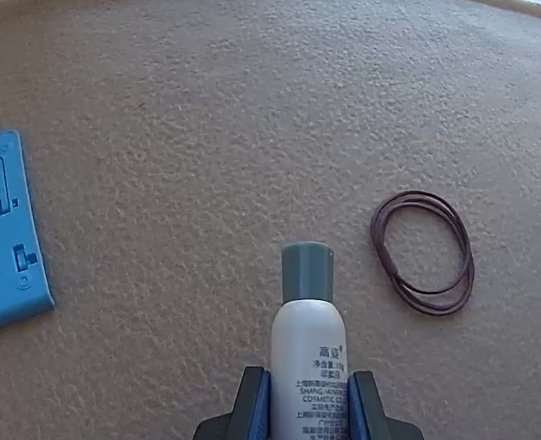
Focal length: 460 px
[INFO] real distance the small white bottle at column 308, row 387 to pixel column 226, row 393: 1.8 inches
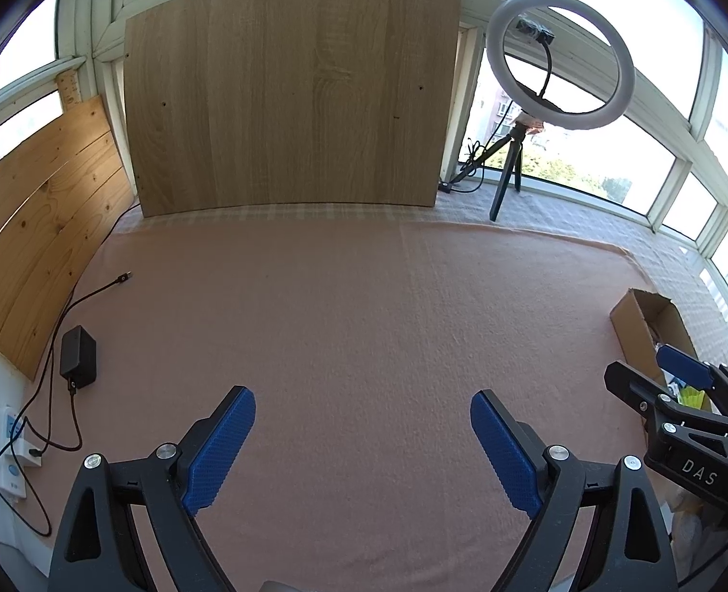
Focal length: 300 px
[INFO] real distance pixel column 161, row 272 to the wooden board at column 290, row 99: 12.2 inches
